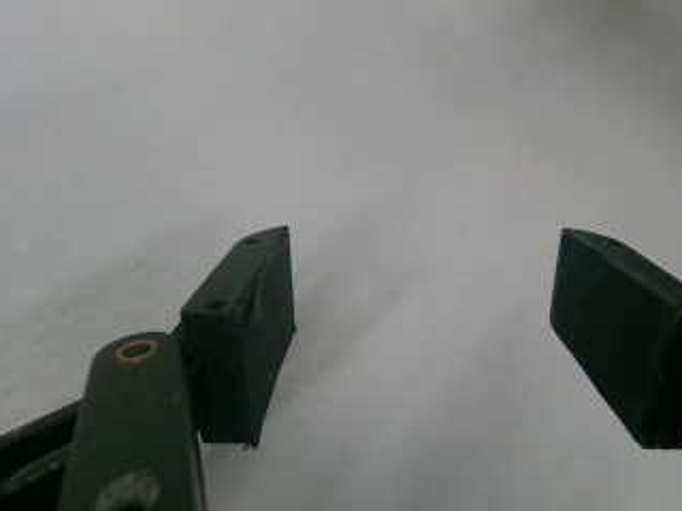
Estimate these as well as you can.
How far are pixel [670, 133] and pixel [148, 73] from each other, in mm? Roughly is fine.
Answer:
238 mm.
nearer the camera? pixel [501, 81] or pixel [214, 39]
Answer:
Pixel [214, 39].
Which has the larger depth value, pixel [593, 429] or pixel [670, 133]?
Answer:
Pixel [670, 133].
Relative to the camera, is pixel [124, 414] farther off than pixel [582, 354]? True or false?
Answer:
False.
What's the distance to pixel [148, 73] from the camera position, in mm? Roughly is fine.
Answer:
151 mm.
